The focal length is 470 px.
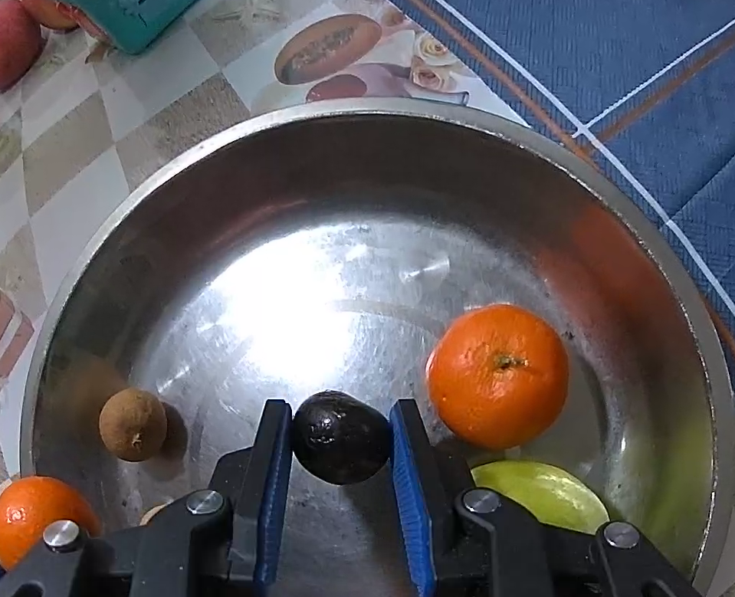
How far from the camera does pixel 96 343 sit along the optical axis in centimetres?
15.8

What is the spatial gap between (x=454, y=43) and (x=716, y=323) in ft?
0.51

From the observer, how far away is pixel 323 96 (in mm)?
187

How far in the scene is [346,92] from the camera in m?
0.18

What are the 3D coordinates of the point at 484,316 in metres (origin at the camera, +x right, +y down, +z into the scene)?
(0.031, 0.005, 0.123)

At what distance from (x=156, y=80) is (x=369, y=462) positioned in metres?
0.22

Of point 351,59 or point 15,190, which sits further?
point 15,190

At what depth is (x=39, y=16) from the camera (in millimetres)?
239

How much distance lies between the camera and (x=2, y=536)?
0.09 meters

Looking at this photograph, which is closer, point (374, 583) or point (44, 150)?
point (374, 583)

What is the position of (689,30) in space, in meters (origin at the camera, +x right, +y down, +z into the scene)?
(0.163, -0.131, 0.164)

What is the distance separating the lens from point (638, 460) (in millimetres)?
121

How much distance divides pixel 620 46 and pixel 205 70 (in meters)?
0.20

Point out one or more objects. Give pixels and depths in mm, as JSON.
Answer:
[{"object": "green fruit", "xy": [541, 495], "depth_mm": 105}, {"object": "dark round fruit", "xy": [339, 437], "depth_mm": 109}, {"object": "small brown fruit", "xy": [132, 424], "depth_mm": 142}, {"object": "bowl", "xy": [93, 257], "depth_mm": 151}]

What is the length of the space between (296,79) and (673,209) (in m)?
0.17

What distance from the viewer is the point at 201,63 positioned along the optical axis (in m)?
0.21

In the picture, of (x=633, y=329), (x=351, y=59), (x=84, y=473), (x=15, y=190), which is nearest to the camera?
(x=633, y=329)

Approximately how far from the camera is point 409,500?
0.09 meters
